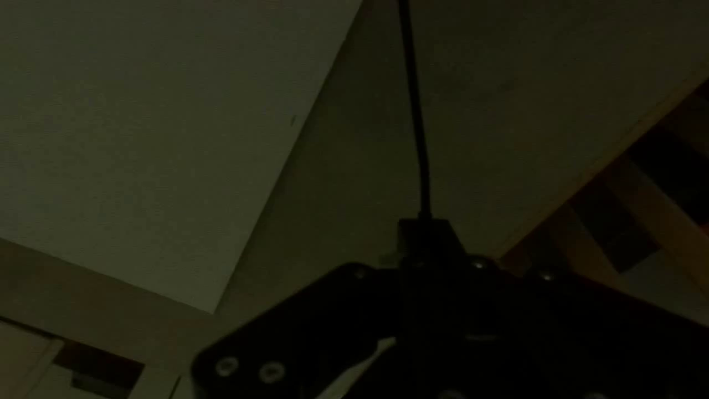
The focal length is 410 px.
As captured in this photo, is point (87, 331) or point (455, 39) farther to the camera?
point (87, 331)

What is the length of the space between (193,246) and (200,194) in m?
0.057

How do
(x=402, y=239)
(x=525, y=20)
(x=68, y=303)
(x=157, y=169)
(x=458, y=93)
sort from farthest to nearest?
(x=68, y=303)
(x=157, y=169)
(x=458, y=93)
(x=525, y=20)
(x=402, y=239)

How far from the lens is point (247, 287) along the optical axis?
0.354 meters

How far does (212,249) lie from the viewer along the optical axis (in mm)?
318

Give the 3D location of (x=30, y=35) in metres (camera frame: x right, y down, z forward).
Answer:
(-0.173, -0.088, 0.216)

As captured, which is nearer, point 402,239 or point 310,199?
point 402,239

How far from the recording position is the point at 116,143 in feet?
0.840

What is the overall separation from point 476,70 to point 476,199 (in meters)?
0.093

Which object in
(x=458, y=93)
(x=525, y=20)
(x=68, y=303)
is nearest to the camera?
(x=525, y=20)

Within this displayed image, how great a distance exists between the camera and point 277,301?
36.6cm

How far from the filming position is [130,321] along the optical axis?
0.400 meters

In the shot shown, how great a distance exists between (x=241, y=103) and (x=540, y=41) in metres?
0.163

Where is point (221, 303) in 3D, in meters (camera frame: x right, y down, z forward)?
(-0.123, 0.094, 0.373)

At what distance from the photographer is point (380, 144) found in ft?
0.833

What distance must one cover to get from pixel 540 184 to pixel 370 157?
11.4 centimetres

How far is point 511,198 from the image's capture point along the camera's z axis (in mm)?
276

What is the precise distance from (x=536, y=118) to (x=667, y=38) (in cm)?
6.9

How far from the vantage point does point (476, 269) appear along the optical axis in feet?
0.410

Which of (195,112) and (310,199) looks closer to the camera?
(195,112)

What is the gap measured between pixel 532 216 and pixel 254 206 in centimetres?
19.6

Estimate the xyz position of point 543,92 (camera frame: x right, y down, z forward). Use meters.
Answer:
(0.104, -0.060, 0.226)

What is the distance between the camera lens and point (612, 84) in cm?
22.0
